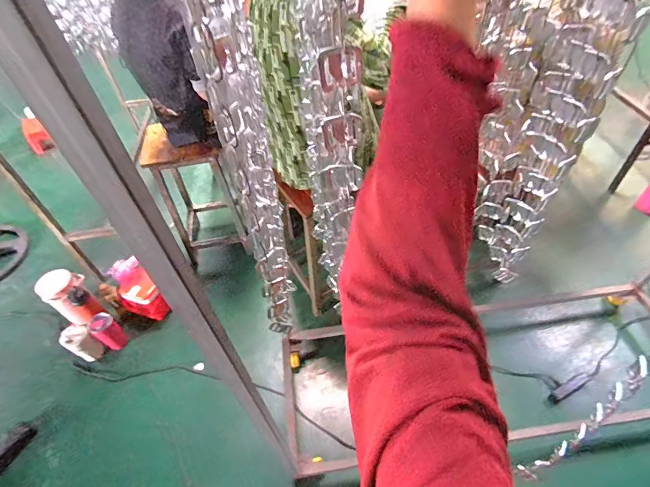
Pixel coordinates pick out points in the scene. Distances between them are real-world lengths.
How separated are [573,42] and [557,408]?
4.478 feet

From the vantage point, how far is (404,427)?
18.7cm

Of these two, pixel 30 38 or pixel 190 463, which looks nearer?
pixel 30 38

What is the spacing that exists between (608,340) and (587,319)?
0.10m

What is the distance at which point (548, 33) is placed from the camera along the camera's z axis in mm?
481

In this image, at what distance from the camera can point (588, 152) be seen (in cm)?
220.3

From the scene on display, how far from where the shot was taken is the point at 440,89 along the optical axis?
0.681 ft

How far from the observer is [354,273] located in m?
0.25

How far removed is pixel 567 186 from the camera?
206.0cm

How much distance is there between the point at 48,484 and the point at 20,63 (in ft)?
5.17

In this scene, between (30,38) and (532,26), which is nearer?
(30,38)

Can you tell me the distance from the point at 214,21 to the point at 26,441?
1671mm

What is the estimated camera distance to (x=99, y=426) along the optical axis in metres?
1.42

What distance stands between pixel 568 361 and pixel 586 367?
2.69 inches

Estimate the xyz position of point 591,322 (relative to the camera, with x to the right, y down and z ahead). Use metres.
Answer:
(1.118, 0.334, 1.550)

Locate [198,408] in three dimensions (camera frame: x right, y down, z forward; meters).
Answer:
(-0.541, 0.705, 1.601)

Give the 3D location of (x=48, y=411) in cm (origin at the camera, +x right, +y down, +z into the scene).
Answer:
(-104.5, 63.8, 142.8)

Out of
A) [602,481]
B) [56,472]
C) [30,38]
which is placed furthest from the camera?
[56,472]

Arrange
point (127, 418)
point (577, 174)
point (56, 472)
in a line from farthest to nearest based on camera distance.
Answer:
point (577, 174) > point (127, 418) > point (56, 472)

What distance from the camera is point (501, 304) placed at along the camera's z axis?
70.81 inches

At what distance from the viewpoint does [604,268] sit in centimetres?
199.4

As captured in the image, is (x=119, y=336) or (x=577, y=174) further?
(x=577, y=174)

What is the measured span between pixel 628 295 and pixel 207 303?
5.949ft
